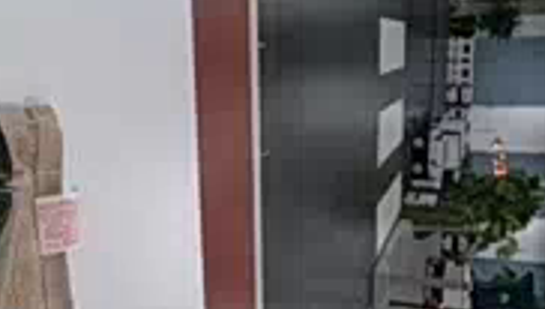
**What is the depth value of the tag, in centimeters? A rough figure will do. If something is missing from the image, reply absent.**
About 29 cm.

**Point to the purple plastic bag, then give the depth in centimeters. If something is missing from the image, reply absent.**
absent

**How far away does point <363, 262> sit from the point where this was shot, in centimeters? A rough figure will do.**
About 602 cm.

